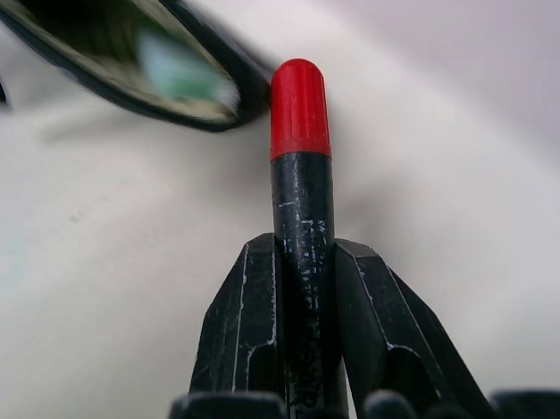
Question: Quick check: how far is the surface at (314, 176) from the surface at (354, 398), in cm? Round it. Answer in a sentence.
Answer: The actual distance between the surface at (314, 176) and the surface at (354, 398) is close to 5 centimetres.

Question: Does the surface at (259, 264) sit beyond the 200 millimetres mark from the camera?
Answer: No.

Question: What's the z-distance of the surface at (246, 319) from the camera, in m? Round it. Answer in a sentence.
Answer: The surface at (246, 319) is at a depth of 0.06 metres.

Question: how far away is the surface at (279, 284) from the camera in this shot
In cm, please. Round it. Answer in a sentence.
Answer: From the lens, the surface at (279, 284) is about 7 centimetres away.

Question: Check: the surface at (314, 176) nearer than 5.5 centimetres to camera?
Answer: No.

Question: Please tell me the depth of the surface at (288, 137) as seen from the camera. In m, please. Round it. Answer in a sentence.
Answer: From the lens, the surface at (288, 137) is about 0.10 metres away.

